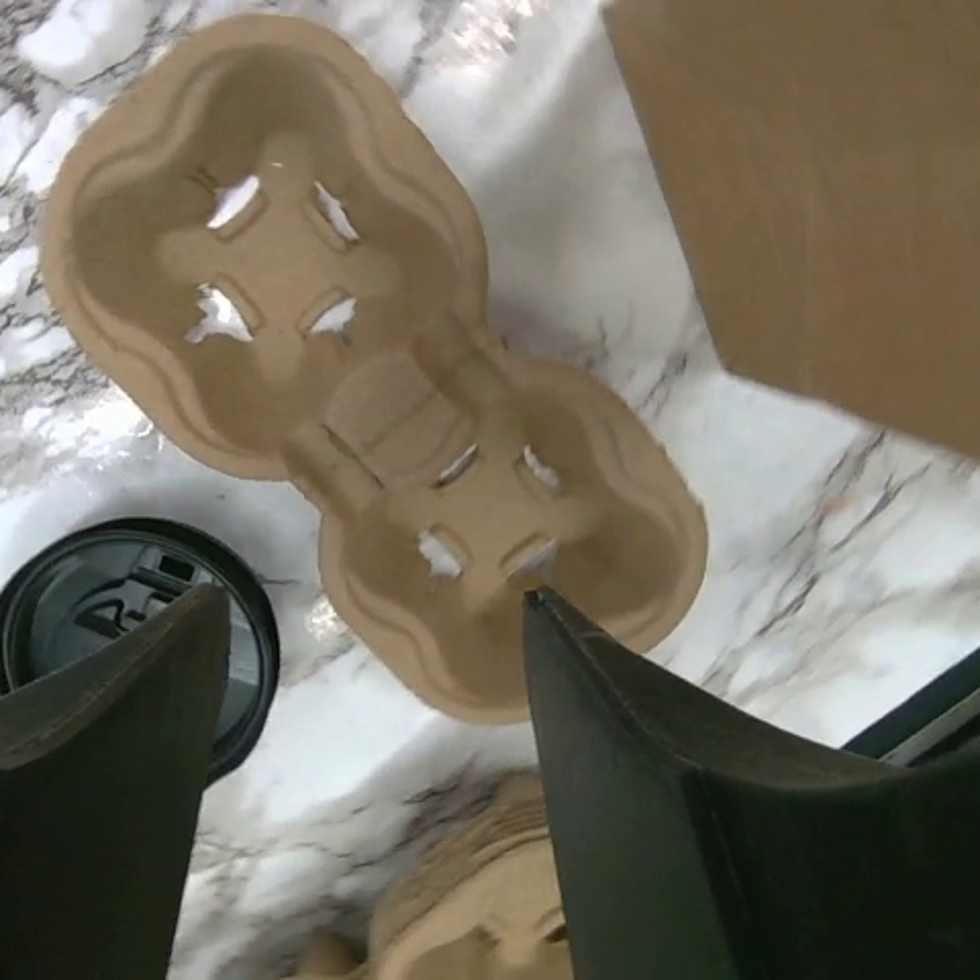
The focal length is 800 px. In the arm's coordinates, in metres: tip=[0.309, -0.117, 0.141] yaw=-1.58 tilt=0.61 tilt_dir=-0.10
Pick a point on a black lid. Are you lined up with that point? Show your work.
Black lid: at (96, 582)
Spot straight below the gripper: (367, 482)
Error right in the picture ≈ -0.088 m
Error up in the picture ≈ -0.035 m
Picture right, in the arm's axes = (cos(yaw), sin(yaw)) = (cos(-1.58), sin(-1.58)) = (-0.009, -1.000)
Picture up, in the arm's axes = (-sin(yaw), cos(yaw)) = (1.000, -0.009)
Move = error right * picture right + error up * picture up = -0.088 * (-0.009, -1.000) + (-0.035) * (1.000, -0.009) = (-0.034, 0.088) m
New position = tip + move = (0.309, -0.117) + (-0.034, 0.088) = (0.275, -0.029) m
Distance to move = sqrt((-0.034)^2 + 0.088^2) = 0.094 m
Lined up (within 0.02 m)? 0.094 >= 0.02, so no
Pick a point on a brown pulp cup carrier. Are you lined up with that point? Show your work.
Brown pulp cup carrier: at (535, 444)
Spot straight below the gripper: (367, 482)
Error right in the picture ≈ 0.056 m
Error up in the picture ≈ 0.006 m
Picture right, in the arm's axes = (cos(yaw), sin(yaw)) = (cos(-1.58), sin(-1.58)) = (-0.009, -1.000)
Picture up, in the arm's axes = (-sin(yaw), cos(yaw)) = (1.000, -0.009)
Move = error right * picture right + error up * picture up = 0.056 * (-0.009, -1.000) + 0.006 * (1.000, -0.009) = (0.005, -0.056) m
New position = tip + move = (0.309, -0.117) + (0.005, -0.056) = (0.314, -0.173) m
Distance to move = sqrt(0.005^2 + (-0.056)^2) = 0.056 m
Lined up (within 0.02 m)? 0.056 >= 0.02, so no
